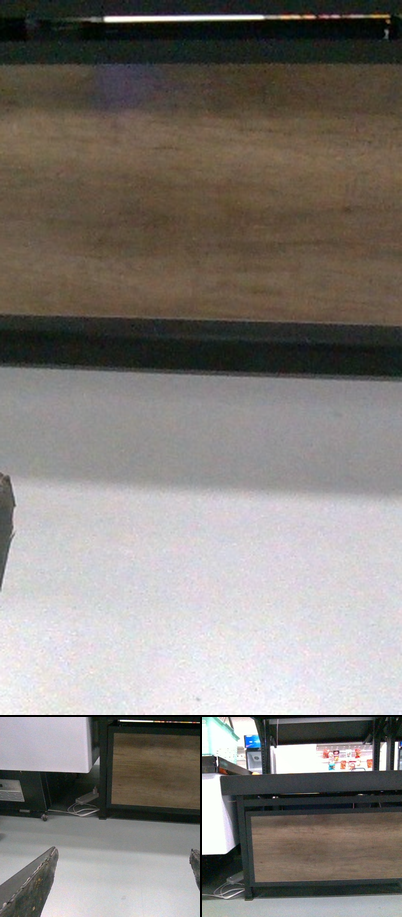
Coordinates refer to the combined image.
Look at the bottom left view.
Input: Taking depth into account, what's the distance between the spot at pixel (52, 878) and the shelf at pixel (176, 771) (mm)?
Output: About 933mm.
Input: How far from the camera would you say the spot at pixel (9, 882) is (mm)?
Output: Roughly 70mm.
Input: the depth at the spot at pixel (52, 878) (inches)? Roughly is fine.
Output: It's about 4in away.
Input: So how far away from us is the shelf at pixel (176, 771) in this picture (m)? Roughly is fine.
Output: I'd say 0.87m.
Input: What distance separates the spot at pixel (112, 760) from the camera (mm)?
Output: Looks like 888mm.
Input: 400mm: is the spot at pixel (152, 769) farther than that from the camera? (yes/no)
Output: yes
